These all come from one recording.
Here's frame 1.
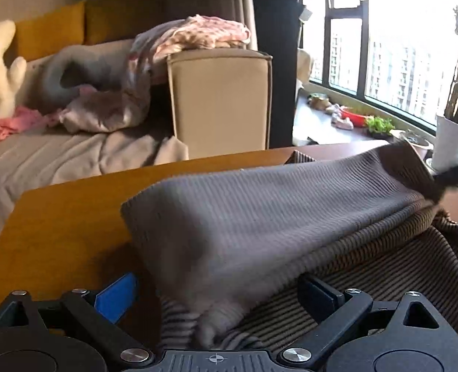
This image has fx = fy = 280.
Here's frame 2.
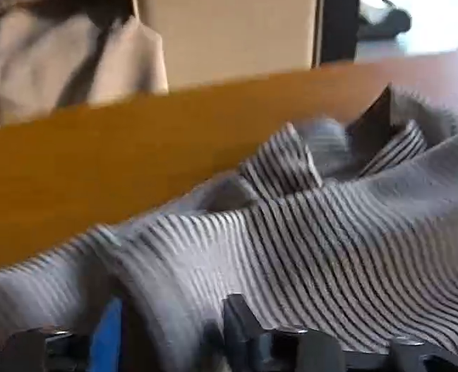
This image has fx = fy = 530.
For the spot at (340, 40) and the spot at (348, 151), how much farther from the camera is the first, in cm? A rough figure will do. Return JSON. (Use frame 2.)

{"estimate_cm": 106}

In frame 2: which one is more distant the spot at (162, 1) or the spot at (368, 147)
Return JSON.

{"estimate": "spot at (162, 1)"}

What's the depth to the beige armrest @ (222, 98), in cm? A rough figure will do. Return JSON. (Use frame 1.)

{"estimate_cm": 62}

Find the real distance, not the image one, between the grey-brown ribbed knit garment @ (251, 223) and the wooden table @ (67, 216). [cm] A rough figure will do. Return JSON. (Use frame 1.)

{"estimate_cm": 20}

